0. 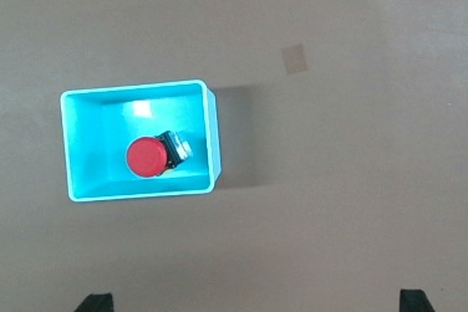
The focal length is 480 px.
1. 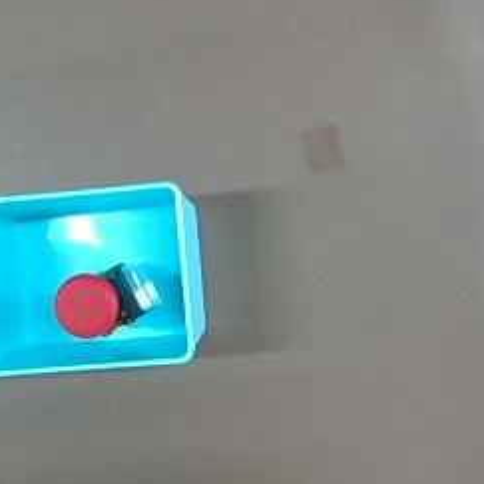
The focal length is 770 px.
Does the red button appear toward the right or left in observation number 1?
left
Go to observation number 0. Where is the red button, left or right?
left
